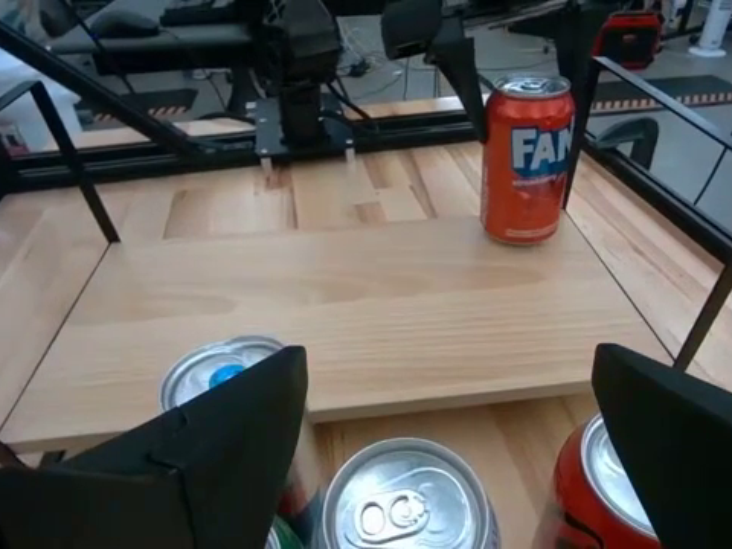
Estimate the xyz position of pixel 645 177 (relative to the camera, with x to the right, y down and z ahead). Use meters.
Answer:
(0.323, -0.112, 0.542)

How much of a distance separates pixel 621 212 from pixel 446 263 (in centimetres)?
25.4

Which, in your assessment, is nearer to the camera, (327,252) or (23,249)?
(327,252)

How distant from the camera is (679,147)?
2425 mm

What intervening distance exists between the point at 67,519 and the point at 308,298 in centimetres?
31.9

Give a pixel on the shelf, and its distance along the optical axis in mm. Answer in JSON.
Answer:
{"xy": [353, 305], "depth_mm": 355}

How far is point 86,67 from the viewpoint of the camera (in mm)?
935

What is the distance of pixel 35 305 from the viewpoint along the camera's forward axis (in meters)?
0.436

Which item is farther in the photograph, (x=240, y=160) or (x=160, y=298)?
(x=240, y=160)

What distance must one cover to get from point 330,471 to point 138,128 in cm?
49.5

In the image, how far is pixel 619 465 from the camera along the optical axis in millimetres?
163

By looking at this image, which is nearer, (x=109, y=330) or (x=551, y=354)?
(x=551, y=354)

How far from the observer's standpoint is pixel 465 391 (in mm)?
289

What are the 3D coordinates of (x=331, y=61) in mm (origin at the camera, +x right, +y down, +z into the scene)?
(-37, -242, 567)

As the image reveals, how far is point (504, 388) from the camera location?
288mm

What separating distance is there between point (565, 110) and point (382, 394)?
0.748ft

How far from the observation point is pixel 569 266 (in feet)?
1.229

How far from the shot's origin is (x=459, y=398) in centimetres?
28.9
